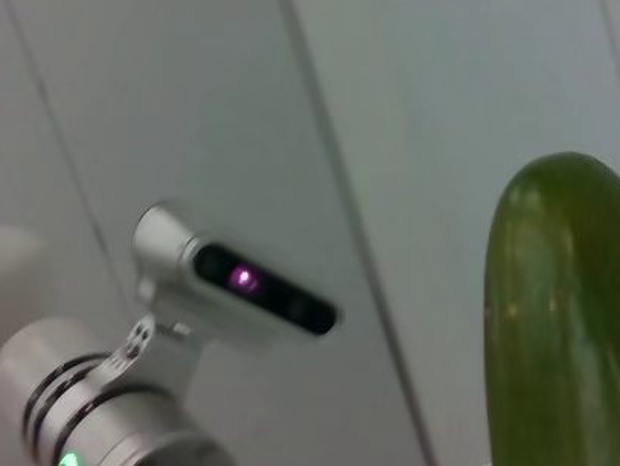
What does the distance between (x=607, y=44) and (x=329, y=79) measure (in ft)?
2.035

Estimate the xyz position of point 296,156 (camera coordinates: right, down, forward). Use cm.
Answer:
(-2.1, -11.6, 139.3)

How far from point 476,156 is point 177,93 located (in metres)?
0.659

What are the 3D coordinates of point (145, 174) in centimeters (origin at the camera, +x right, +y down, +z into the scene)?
(-24.2, -8.7, 138.3)

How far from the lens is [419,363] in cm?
124.7

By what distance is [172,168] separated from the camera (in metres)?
1.384

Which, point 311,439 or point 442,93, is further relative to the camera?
point 311,439

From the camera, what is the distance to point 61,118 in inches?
53.17

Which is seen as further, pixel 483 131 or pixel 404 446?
pixel 404 446

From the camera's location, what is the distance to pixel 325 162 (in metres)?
1.405

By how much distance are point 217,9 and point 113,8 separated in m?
0.143

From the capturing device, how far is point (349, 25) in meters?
1.001

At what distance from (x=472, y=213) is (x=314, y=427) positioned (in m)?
0.738

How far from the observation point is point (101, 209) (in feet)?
4.559

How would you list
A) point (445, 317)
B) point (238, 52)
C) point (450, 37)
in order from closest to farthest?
point (450, 37) < point (445, 317) < point (238, 52)

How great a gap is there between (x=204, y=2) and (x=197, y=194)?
0.282 metres

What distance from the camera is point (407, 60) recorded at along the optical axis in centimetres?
87.7

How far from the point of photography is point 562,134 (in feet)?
2.107

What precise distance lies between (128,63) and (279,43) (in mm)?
217

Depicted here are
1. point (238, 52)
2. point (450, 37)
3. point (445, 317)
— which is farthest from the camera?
point (238, 52)

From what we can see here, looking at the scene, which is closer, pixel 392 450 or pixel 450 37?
pixel 450 37

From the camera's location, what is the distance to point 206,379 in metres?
1.477

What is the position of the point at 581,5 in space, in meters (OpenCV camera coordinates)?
(0.167, -0.140, 0.554)
